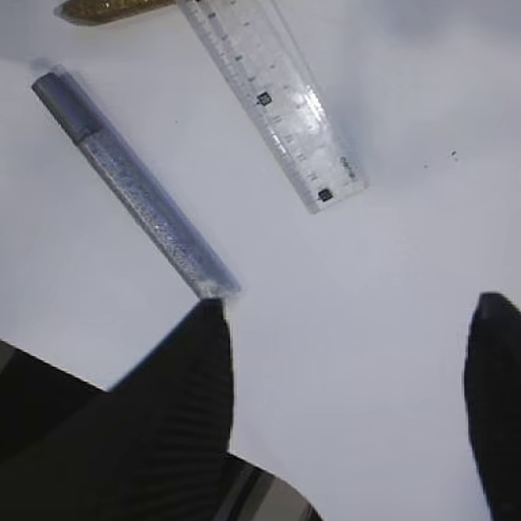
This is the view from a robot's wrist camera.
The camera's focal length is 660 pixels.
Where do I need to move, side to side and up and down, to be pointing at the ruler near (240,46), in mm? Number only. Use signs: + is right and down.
(-41, -7)

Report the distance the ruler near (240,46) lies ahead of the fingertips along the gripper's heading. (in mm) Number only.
180

